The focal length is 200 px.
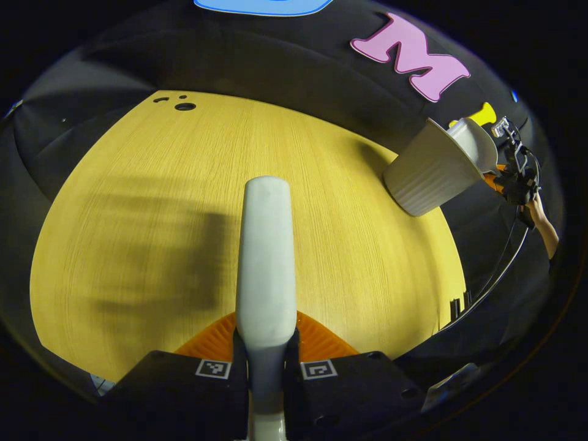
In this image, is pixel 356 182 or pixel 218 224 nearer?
pixel 218 224

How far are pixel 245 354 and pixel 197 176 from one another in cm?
26.1

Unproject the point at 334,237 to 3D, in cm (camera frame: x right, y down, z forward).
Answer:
(6.3, 3.0, 30.0)

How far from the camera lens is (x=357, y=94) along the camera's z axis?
422 mm

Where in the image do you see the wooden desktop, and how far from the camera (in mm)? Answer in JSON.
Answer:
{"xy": [147, 201], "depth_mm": 200}

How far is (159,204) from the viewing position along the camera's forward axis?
207mm

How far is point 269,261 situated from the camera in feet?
0.374

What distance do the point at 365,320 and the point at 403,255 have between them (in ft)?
0.618

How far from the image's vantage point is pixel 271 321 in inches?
3.75

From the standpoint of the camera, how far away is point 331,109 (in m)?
0.484

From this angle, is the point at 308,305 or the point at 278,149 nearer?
the point at 308,305

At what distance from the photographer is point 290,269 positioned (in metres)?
0.116

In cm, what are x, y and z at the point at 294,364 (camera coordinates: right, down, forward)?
(0.4, 7.7, 6.9)

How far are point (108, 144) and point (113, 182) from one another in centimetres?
12.0

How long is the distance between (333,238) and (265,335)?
0.738 ft

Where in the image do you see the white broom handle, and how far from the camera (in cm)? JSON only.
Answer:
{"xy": [266, 256], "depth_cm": 11.5}

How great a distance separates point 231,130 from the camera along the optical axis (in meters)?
0.337

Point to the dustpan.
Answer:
[478, 144]

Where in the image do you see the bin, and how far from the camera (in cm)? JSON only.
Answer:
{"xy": [427, 171], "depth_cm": 36.4}

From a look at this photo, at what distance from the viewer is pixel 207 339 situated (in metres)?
0.085

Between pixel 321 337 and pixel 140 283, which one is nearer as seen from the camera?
pixel 321 337
